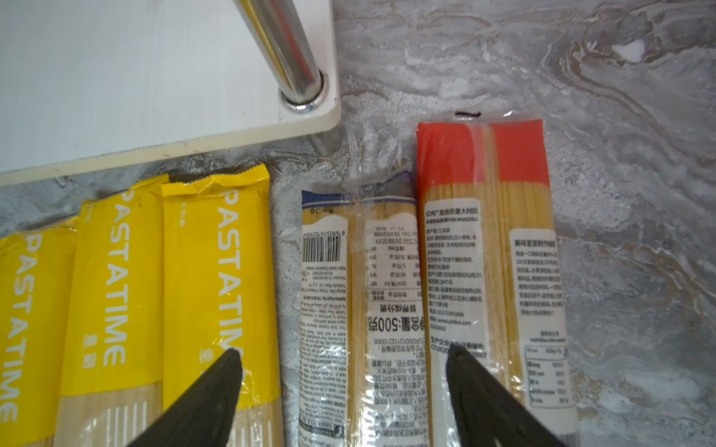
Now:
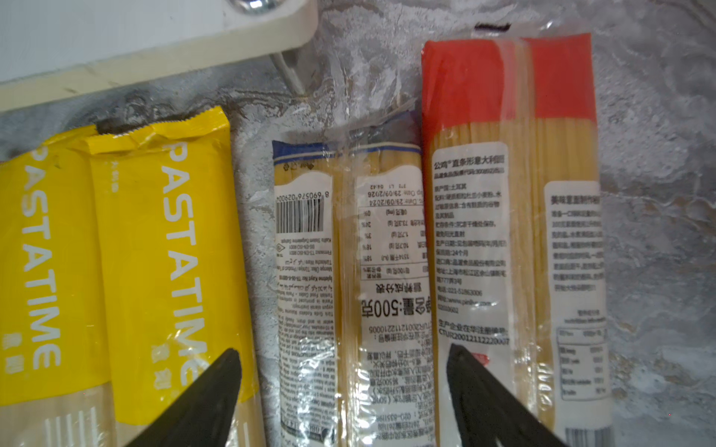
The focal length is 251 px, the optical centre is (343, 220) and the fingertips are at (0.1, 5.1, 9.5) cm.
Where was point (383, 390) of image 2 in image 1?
[385, 392]
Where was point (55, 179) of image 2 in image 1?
[136, 215]
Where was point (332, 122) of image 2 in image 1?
[348, 177]
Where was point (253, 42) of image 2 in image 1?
[297, 129]
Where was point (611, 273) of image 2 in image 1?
[575, 305]
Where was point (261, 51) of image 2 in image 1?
[301, 133]
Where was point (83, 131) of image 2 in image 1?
[159, 179]
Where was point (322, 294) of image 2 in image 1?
[337, 311]
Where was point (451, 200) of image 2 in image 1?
[439, 240]
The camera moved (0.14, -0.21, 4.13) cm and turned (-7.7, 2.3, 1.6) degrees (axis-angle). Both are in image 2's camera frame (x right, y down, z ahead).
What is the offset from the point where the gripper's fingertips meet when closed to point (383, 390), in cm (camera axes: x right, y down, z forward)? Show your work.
Same point in image 1: (385, 392)
Lens distortion: small
Without the rotation = (385, 392) rotated by (7.7, -2.3, -1.6) degrees = (376, 345)
Shift in y = 345 − 390 = -45 px
Pixels from centre = 345 − 220 = 125 px
Depth = (focal length × move down − pixels from centre × move ahead) ÷ shift = (251 × (-0.21) − 125 × 4.13) ÷ (-45) = (-52.71 − 516.25) ÷ (-45) = -568.96 ÷ (-45) = 12.6 cm
Right of the camera ≈ 2.0 cm
Down from the camera ≈ 8.0 cm
From the fingertips = (right, down, depth) − fingertips = (2.0, 8.0, 12.6) − (0.1, 5.1, 9.5) = (1.9, 2.9, 3.1) cm
Would the fingertips close on that exact spot? no
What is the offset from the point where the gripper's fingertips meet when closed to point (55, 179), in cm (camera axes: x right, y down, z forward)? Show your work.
Same point in image 1: (136, 215)
Lens distortion: small
Without the rotation = (136, 215) rotated by (7.7, -2.3, -1.6) degrees = (116, 186)
Shift in x = 116 − 55 = 61 px
Pixels from centre = 116 − 343 = -227 px
Depth = (focal length × move right − pixels from centre × move ahead) ÷ shift = (251 × 0.14 − (-227) × 4.13) ÷ 61 = (35.14 − (-937.51)) ÷ 61 = 972.65 ÷ 61 = 15.9 cm
Right of the camera ≈ -18.4 cm
Down from the camera ≈ -2.4 cm
From the fingertips = (right, down, depth) − fingertips = (-18.4, -2.4, 15.9) − (0.1, 5.1, 9.5) = (-18.5, -7.5, 6.4) cm
Would the fingertips close on that exact spot? no
